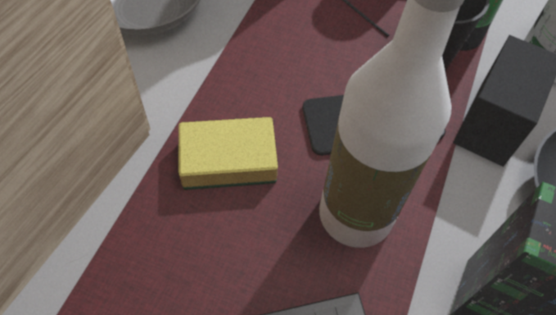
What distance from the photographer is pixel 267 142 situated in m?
0.539

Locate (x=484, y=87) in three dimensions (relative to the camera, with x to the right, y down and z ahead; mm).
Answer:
(202, -69, 520)

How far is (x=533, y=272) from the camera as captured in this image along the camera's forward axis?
36.5 cm

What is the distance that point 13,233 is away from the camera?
44.3 cm

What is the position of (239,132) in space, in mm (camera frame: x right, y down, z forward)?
(-39, -25, 544)

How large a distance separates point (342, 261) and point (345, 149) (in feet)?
0.501

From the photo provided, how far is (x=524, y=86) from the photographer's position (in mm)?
522

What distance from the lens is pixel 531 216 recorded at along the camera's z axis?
0.368 m

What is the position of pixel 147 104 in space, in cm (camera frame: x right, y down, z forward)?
(-14.5, -5.9, 60.2)

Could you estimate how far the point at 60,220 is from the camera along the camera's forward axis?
49.7 centimetres

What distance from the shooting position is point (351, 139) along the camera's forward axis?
15.11 inches

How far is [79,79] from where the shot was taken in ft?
1.419

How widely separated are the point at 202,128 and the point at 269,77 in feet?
0.398

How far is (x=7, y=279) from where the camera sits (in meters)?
0.464
